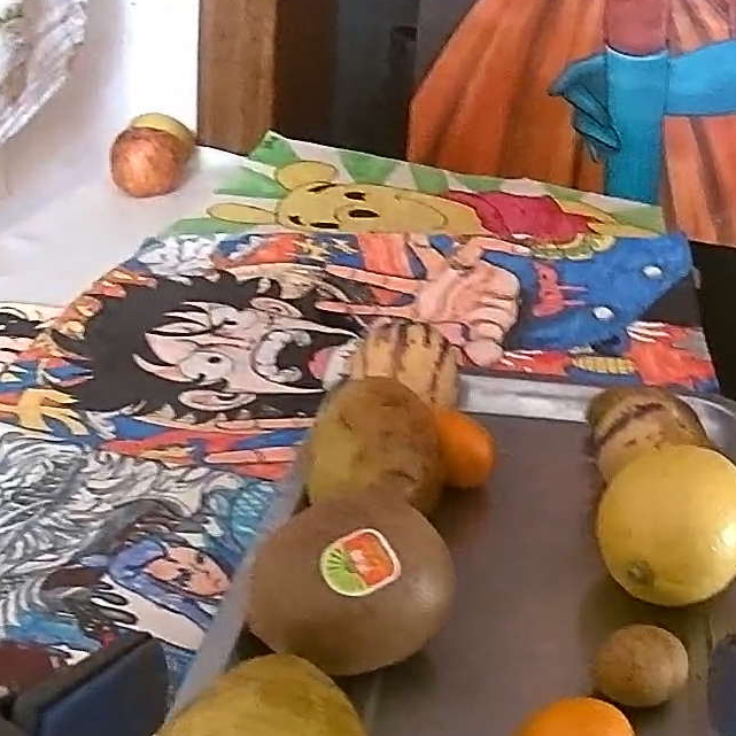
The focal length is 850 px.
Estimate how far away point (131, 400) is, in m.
0.383
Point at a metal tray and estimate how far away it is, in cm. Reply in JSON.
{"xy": [534, 557], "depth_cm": 31.2}
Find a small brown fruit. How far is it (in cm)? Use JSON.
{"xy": [641, 664], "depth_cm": 23.9}
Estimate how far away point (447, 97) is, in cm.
91.5
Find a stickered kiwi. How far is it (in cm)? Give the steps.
Pixel: (351, 585)
Opposite edges: (247, 616), (449, 556)
Size in pixels = sqrt((449 - 247)^2 + (616 - 556)^2) = 211 px
Physical size: about 6.1 cm
Depth = focal length * physical size / size in pixels = 850 * 6.1 / 211 = 24.6 cm
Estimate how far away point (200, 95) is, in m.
0.727
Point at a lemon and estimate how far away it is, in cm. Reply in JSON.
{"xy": [676, 525], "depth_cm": 26.7}
